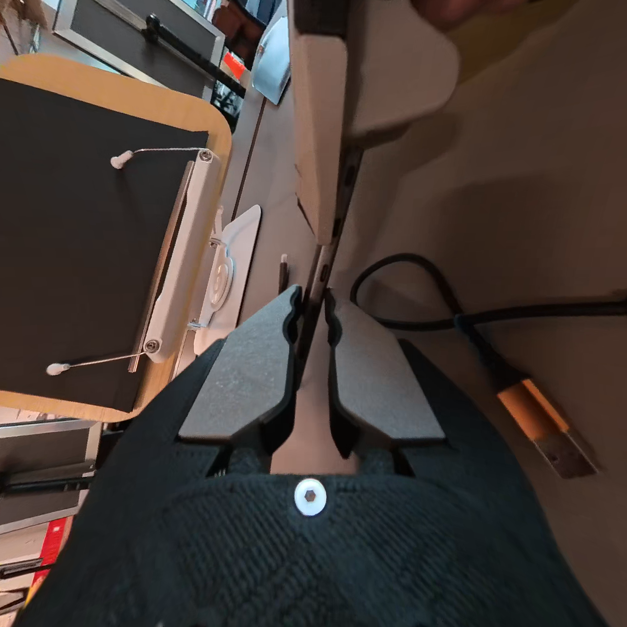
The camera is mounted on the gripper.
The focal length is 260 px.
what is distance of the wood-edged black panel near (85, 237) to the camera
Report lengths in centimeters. 25 centimeters, roughly.
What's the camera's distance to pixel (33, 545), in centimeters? Approximately 321 centimeters.
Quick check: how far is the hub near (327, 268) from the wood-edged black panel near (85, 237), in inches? I'd say 10 inches.
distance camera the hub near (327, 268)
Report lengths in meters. Around 0.12 meters.
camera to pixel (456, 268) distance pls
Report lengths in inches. It's 5 inches away.
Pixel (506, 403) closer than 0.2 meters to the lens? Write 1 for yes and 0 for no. 1
